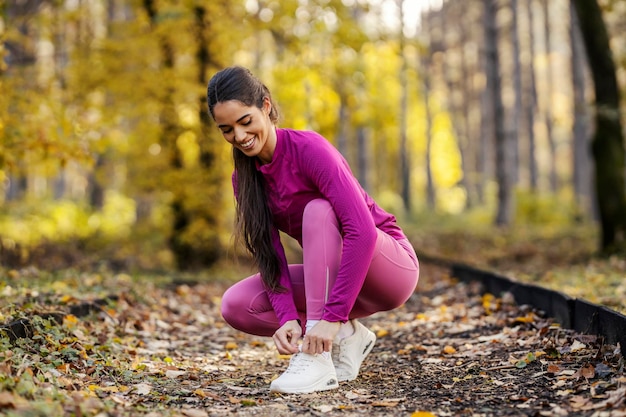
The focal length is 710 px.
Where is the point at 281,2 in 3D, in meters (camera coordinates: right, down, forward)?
(-0.45, -2.94, 10.12)

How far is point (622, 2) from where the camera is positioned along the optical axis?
410 inches

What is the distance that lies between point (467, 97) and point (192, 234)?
25.6 meters

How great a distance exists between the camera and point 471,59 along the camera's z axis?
3516cm

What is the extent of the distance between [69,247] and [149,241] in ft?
6.71

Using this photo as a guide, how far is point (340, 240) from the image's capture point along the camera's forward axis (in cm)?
352

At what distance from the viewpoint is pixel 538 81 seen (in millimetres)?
38250

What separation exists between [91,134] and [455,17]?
2565 centimetres

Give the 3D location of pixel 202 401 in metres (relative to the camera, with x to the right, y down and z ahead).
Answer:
(-0.50, 0.88, 3.23)

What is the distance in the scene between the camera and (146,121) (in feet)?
33.8

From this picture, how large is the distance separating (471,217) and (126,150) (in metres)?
14.2

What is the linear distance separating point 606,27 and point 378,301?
7588mm

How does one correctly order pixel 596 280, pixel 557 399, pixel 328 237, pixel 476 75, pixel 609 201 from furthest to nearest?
pixel 476 75 > pixel 609 201 > pixel 596 280 > pixel 328 237 > pixel 557 399

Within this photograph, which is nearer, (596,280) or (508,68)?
(596,280)

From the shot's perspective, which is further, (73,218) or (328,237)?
(73,218)

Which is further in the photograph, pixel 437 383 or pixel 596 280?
pixel 596 280

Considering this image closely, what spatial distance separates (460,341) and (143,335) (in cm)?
218

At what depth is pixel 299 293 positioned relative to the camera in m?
3.80

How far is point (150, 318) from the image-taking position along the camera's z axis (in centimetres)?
555

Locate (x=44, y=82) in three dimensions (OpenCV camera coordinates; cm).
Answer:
(-332, -156, 876)

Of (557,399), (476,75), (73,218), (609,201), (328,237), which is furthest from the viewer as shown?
(476,75)

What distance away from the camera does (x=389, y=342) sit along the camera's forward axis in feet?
16.6

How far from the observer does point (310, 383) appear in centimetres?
336
